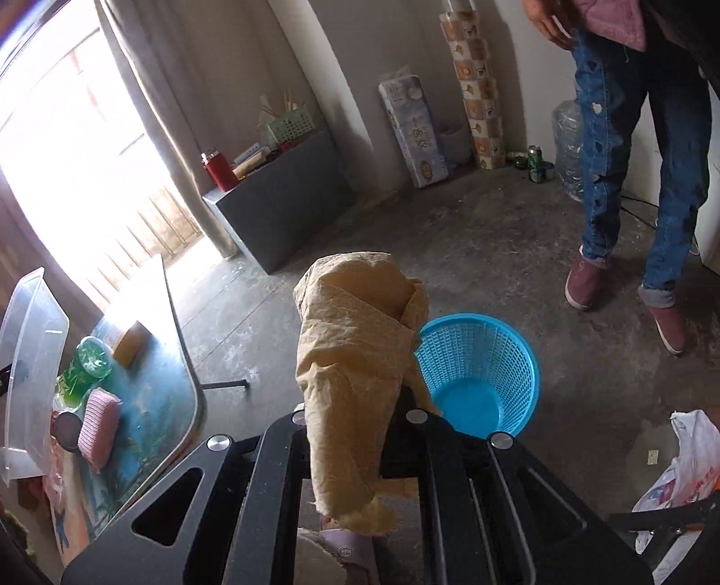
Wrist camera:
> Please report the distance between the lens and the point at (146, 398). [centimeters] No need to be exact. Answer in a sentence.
Seen from the camera, the point at (146, 398) lies at a depth of 23 centimeters.
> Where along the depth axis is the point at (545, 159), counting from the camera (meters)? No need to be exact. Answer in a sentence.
Measured from the camera, the point at (545, 159) is 0.99 meters away.
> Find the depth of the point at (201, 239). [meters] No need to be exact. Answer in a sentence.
The point at (201, 239) lies at roughly 1.91 meters from the camera.
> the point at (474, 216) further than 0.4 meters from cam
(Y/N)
Y
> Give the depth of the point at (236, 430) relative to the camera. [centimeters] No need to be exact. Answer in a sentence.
The point at (236, 430) appears at a camera distance of 72 centimeters.
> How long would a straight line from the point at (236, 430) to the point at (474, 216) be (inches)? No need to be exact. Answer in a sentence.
A string stretched from the point at (236, 430) to the point at (474, 216) would measure 43 inches.
